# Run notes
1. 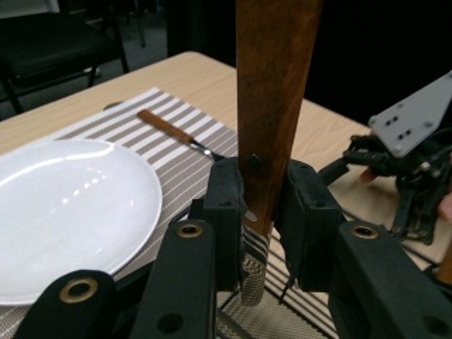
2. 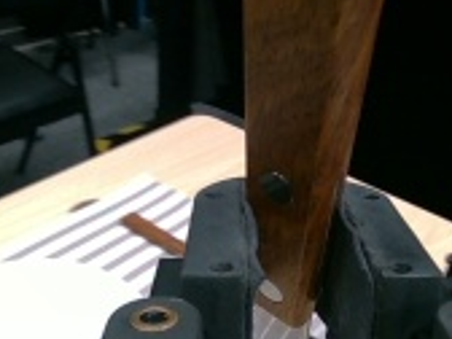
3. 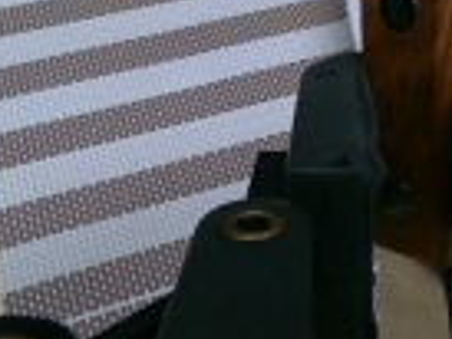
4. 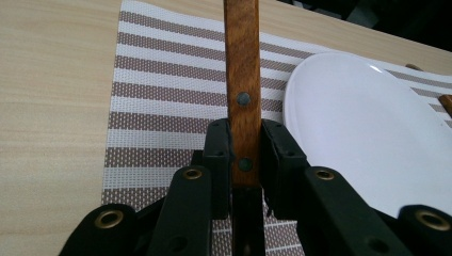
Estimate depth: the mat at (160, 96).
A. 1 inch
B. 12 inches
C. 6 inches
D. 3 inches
C

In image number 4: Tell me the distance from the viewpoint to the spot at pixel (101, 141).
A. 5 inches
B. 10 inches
A

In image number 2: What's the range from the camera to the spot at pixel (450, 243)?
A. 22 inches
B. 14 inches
A

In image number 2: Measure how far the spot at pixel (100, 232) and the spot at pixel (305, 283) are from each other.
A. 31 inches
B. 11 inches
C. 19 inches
C

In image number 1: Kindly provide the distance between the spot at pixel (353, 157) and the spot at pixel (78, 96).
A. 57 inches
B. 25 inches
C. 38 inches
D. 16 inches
D

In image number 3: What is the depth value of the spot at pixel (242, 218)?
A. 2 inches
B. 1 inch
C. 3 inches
C

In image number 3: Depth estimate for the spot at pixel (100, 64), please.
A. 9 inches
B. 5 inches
A

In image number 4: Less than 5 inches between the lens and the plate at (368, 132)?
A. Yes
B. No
B

